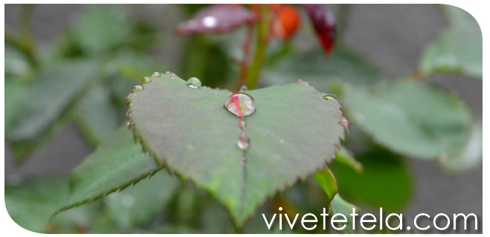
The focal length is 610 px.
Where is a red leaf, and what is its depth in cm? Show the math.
Position in the image: (216, 20)
Edges: (175, 29), (252, 13)
Apparent size = sqrt((252 - 175)**2 + (29 - 13)**2) = 79 px
Physical size ~ 2.1 cm
Depth = focal length * physical size / apparent size = 610 * 2.1 / 79 = 16.2 cm
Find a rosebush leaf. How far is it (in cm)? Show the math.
Position in the image: (217, 133)
Edges: (131, 124), (334, 148)
Apparent size = sqrt((334 - 131)**2 + (148 - 124)**2) = 204 px
Physical size ~ 3.3 cm
Depth = focal length * physical size / apparent size = 610 * 3.3 / 204 = 9.9 cm
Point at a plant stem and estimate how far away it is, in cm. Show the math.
Position in the image: (259, 45)
Edges: (253, 88), (264, 4)
Apparent size = sqrt((264 - 253)**2 + (88 - 4)**2) = 85 px
Physical size ~ 2.2 cm
Depth = focal length * physical size / apparent size = 610 * 2.2 / 85 = 15.8 cm
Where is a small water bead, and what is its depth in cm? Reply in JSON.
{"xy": [240, 104], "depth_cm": 10.3}
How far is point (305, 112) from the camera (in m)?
0.10
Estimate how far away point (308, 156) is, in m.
0.10
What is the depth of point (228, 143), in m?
0.10
